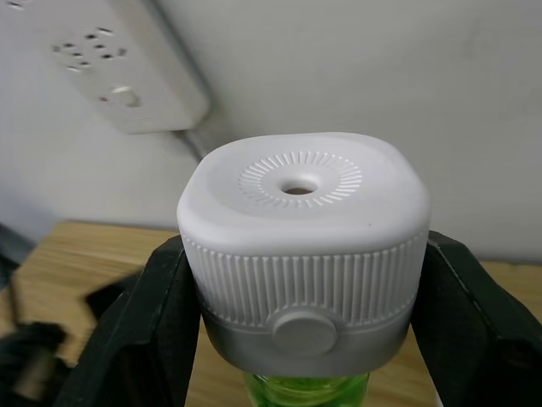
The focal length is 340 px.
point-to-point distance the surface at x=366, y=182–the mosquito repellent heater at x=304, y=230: 23 mm
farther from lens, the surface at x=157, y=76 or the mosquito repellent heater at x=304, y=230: The surface at x=157, y=76
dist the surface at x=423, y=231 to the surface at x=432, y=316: 23 mm
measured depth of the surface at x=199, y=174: 85 mm
